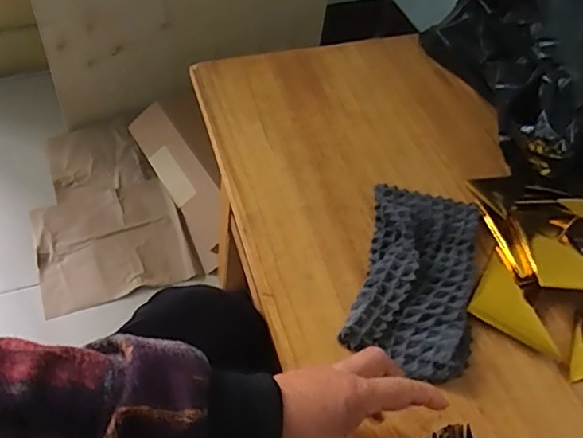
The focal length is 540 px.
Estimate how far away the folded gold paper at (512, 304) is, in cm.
47.0
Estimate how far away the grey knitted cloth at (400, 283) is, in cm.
47.9
